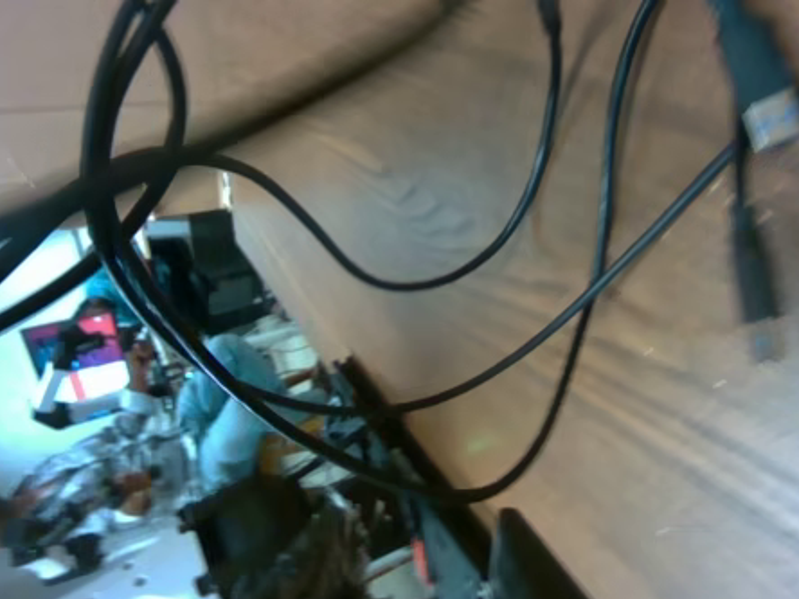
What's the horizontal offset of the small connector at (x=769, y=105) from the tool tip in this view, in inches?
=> Right: 4.0 in
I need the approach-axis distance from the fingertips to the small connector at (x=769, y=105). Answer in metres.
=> Approximately 0.116 m
